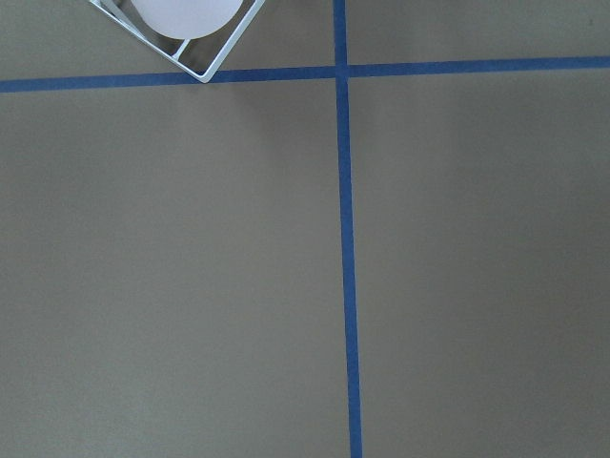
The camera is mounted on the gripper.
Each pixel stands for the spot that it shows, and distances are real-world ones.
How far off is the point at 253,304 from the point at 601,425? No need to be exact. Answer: ~307 mm
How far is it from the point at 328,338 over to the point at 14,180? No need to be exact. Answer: ~289 mm
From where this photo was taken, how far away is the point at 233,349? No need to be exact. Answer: ~367 mm
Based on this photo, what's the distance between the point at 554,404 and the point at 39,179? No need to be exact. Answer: ~464 mm
